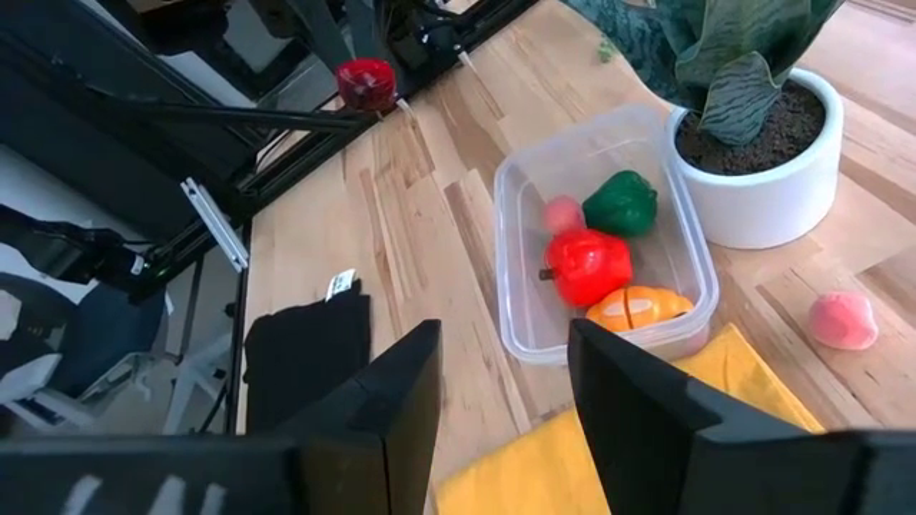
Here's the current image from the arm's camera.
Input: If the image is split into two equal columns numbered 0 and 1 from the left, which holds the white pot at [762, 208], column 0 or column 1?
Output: column 1
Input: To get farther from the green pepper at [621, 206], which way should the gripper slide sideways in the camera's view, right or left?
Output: left
